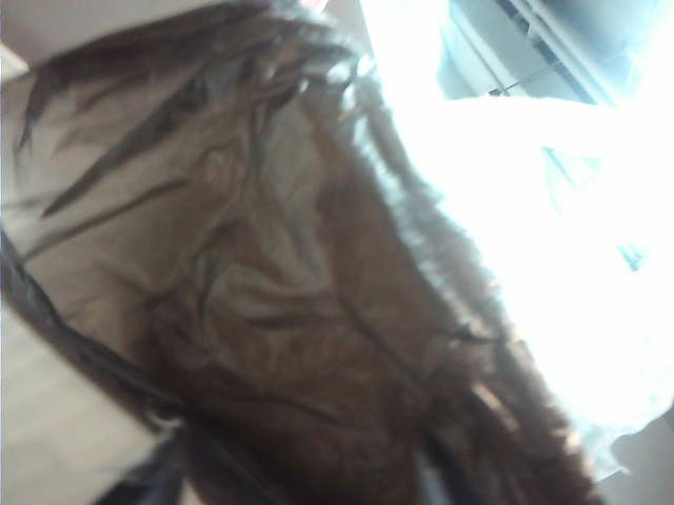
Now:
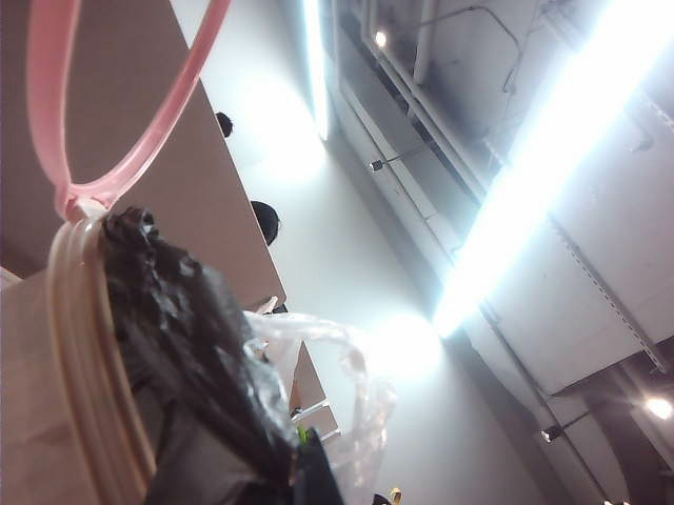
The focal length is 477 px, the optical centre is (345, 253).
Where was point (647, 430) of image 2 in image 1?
out of view
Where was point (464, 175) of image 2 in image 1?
[600, 96]
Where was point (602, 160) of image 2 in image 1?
out of view
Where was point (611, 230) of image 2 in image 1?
out of view
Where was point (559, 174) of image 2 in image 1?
out of view
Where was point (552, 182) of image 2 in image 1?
out of view
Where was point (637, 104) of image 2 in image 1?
out of view
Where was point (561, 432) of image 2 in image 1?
out of view
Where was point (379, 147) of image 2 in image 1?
[498, 74]
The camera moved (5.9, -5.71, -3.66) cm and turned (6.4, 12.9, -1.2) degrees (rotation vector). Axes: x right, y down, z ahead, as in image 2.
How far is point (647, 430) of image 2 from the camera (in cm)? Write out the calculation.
Same point in image 1: out of view, so can't triangulate
Depth by eye ≈ 332.8 cm
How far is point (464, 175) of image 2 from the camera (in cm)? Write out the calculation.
Same point in image 1: (600, 96)
Lens distortion: small
With the camera's turn undone = (600, 96) rotated by (-6.4, -12.9, 1.2) degrees = (472, 168)
Shift in x = 472 − 464 = 8 px, too small to triangulate
Depth by eye ≈ 469.7 cm
